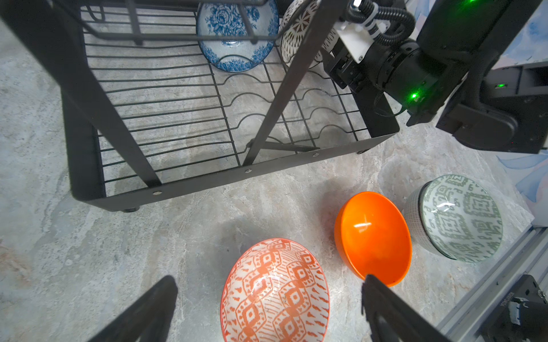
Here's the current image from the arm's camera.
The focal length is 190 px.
The camera depth at the spot at pixel 128,65 is 27.5 cm.
The spot at pixel 484,86 sits 19.1 cm from the camera.
In the depth comparison of the spot at pixel 481,294 and the spot at pixel 268,30, the closer one is the spot at pixel 268,30.
The distance from the camera to the spot at pixel 440,313 is 31.4 cm.
Relative to the camera, the spot at pixel 359,145 sits at a depth of 29.6 cm.
